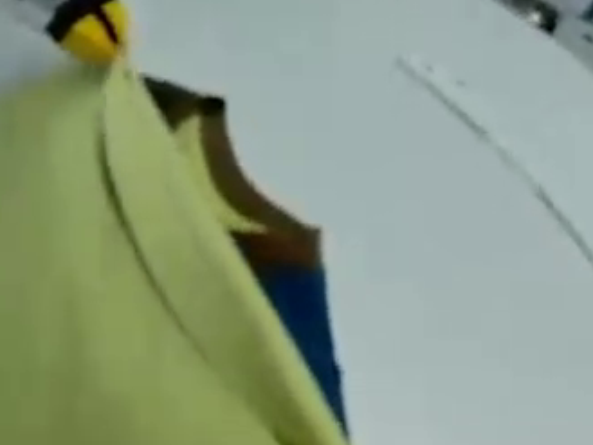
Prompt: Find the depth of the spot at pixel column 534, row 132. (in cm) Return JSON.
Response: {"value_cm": 30.3}

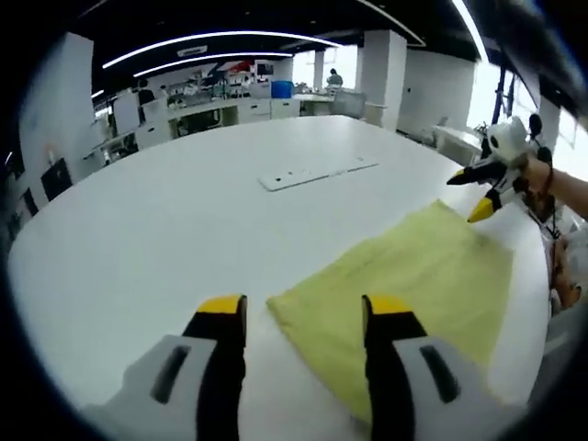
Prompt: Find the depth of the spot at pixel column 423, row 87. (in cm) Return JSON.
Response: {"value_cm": 316.9}

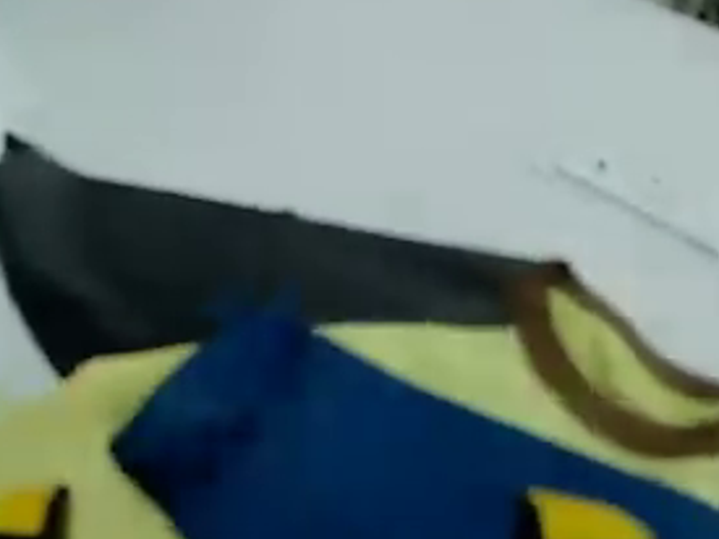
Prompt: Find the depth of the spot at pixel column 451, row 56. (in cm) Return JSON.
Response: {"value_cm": 48.1}

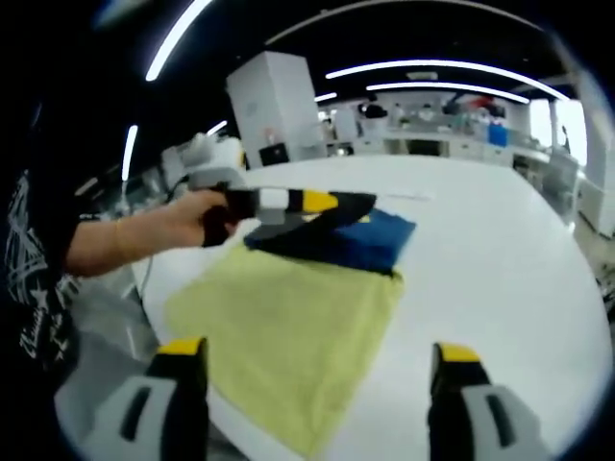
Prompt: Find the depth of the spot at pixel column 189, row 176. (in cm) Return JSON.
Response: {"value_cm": 19.1}

